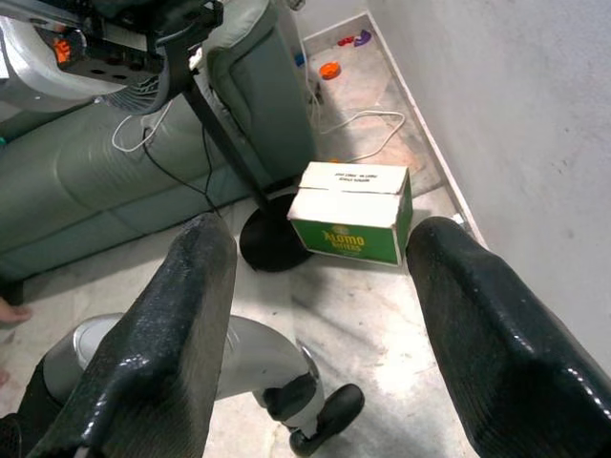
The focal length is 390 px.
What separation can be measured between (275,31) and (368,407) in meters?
0.824

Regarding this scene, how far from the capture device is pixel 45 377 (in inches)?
11.74

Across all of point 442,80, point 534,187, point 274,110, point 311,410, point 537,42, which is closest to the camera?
point 537,42

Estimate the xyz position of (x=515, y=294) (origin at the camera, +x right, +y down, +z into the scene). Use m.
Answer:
(0.036, 0.012, 0.066)

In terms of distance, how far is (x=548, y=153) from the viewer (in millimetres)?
403

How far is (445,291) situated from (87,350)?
291 millimetres

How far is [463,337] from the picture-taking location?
0.071 meters

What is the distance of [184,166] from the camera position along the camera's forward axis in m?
0.967

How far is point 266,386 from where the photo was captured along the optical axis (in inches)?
18.66

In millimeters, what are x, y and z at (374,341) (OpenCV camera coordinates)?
(152, 264, 863)

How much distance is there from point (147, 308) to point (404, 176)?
2.876 ft

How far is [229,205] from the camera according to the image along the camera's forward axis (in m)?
1.221

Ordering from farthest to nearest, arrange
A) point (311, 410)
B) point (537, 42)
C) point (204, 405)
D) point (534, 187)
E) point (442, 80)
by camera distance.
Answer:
point (442, 80) > point (311, 410) > point (534, 187) > point (537, 42) > point (204, 405)

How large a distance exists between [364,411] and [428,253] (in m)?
0.806

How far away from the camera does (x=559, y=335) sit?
5.9 cm

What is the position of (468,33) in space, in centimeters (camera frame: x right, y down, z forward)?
(22.2, -26.0, 53.0)

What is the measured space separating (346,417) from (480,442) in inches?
30.34

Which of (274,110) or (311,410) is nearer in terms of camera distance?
(311,410)

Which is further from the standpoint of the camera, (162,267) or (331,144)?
(331,144)

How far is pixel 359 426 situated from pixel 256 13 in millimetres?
880

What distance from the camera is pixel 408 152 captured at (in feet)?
3.578

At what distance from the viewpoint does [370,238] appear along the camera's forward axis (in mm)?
881

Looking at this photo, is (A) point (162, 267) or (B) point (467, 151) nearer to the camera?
(A) point (162, 267)
